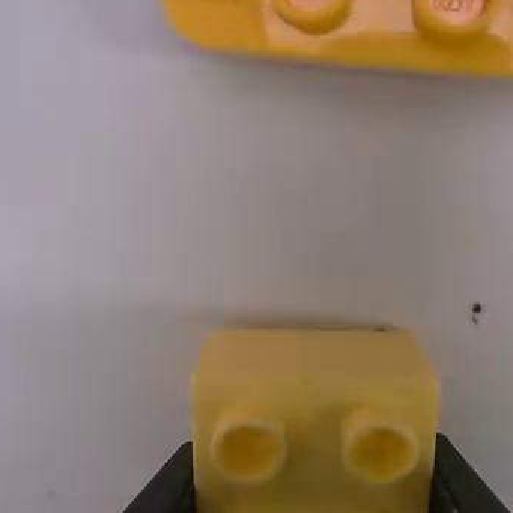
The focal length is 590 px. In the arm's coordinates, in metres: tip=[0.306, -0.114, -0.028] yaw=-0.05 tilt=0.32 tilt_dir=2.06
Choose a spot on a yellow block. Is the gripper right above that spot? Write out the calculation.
Yellow block: at (312, 375)
Where the gripper would land: (312, 471)
Error right in the picture ≈ 0.003 m
Error up in the picture ≈ 0.023 m
Picture right, in the arm's axes = (cos(yaw), sin(yaw)) = (cos(-0.05), sin(-0.05)) = (0.999, -0.050)
Picture up, in the arm's axes = (-sin(yaw), cos(yaw)) = (0.050, 0.999)
Move = error right · picture right + error up · picture up = 0.003 · (0.999, -0.050) + 0.023 · (0.050, 0.999) = (0.004, 0.023) m
Target = tip + move = (0.306, -0.114) + (0.004, 0.023) = (0.310, -0.091) m
Distance to move = √(0.004² + 0.023²) = 0.023 m
Lined up (within 0.02 m)? 0.023 ≥ 0.02, so no
